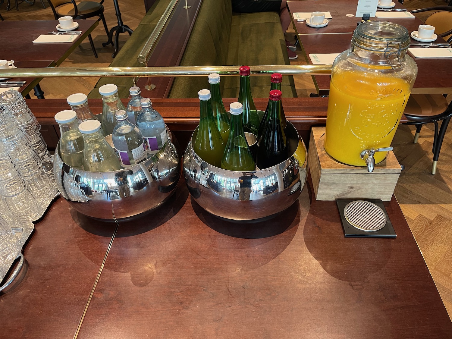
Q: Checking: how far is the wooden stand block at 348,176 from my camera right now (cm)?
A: around 106.3 cm
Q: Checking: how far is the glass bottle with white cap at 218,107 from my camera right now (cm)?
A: around 111.8 cm
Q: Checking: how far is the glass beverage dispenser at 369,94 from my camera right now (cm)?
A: around 94.3 cm
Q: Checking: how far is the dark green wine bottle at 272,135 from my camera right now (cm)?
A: around 104.1 cm
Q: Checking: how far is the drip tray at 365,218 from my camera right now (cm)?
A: around 105.9 cm
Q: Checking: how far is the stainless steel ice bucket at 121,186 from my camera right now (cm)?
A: around 96.7 cm
